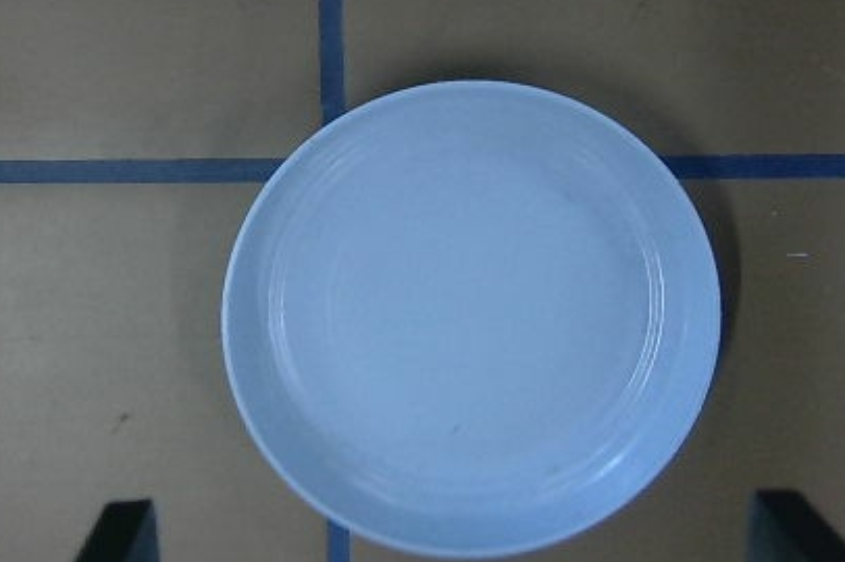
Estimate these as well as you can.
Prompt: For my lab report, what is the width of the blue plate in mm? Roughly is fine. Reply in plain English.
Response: The estimated width of the blue plate is 199 millimetres.

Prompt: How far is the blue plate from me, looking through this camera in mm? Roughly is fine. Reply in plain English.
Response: The scene depth at the blue plate is 408 millimetres.

